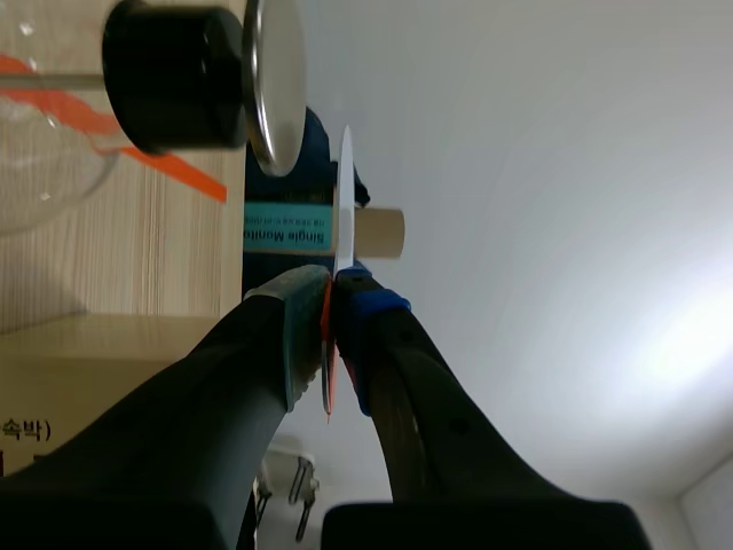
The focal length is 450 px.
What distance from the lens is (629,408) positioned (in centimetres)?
184.6

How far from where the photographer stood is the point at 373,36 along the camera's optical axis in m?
0.930

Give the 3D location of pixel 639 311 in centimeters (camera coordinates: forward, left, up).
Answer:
(144.1, -86.3, -12.5)

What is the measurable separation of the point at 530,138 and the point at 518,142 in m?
0.030

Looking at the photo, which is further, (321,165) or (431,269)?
(431,269)

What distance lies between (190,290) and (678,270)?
1.406 m

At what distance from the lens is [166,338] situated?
8.33 inches

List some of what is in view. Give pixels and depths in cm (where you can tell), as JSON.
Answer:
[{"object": "cap", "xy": [276, 80], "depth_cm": 11.8}, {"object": "paddle", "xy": [346, 195]}]

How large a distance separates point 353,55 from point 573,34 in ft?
1.514

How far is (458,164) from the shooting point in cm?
111.9

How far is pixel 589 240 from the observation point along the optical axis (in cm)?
125.7

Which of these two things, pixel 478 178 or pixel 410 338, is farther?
pixel 478 178

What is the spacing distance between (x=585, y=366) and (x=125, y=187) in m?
1.705

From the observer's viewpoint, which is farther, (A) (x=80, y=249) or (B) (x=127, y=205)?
(B) (x=127, y=205)

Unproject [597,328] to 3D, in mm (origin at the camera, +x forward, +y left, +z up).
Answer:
(1509, -758, -189)

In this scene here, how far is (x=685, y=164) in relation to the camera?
109.7 centimetres

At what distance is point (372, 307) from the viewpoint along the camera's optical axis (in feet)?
0.331

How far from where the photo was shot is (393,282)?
4.620 ft
